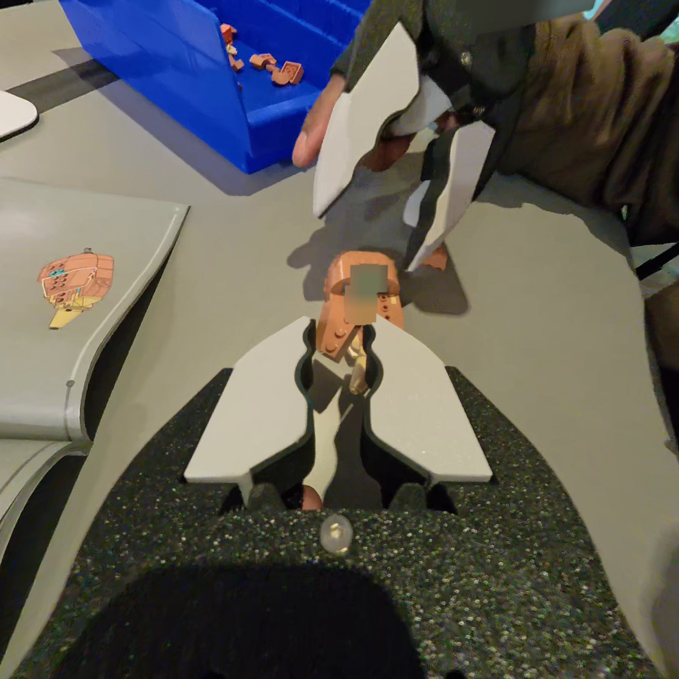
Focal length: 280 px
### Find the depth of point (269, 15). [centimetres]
34.4 cm, roughly.

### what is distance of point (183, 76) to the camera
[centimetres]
22.2 cm.

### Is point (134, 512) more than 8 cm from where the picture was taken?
No

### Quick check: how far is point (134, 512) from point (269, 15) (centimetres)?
It comes to 51.6 cm.

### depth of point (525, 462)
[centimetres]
Roughly 6.5 cm from the viewpoint.

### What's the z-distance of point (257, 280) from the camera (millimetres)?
205 mm or so.

